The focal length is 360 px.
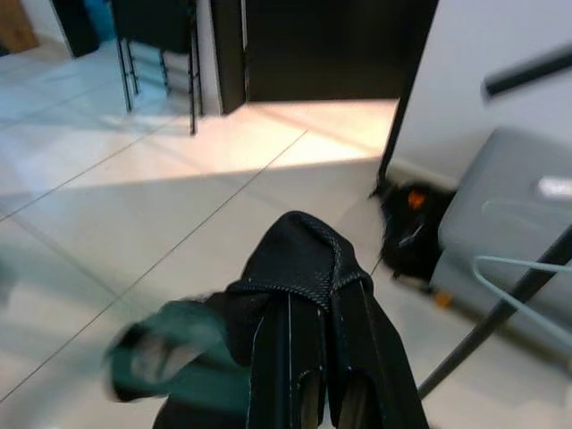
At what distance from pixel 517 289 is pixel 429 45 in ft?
2.700

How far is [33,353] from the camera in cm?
86.9

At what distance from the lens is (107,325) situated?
0.916 meters

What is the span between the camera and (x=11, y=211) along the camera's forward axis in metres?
1.187

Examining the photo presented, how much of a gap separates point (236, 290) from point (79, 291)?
3.481 ft

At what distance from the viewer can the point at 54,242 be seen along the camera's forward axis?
3.599ft

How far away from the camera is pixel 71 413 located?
78.8cm

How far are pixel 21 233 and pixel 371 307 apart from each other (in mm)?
1338

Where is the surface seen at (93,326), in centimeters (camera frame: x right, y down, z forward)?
(-48.7, 30.1, 91.3)

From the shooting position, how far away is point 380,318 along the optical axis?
0.079 metres

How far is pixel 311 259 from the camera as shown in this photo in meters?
0.090

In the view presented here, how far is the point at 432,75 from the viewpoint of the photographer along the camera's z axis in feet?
3.320

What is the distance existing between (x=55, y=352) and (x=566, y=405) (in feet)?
3.973

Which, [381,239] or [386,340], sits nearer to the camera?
[386,340]

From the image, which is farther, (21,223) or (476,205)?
(21,223)

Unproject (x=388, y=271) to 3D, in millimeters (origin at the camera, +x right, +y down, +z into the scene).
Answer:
(302, 184, 1053)

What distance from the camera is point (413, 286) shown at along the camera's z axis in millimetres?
1018

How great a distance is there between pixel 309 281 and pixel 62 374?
99.2cm

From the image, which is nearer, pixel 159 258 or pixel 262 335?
pixel 262 335

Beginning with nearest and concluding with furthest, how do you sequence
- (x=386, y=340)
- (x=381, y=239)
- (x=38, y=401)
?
1. (x=386, y=340)
2. (x=38, y=401)
3. (x=381, y=239)

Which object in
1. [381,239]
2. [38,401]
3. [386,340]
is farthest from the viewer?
[381,239]

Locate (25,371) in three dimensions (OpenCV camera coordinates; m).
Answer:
(-0.609, 0.383, 0.845)

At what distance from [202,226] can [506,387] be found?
3.012ft
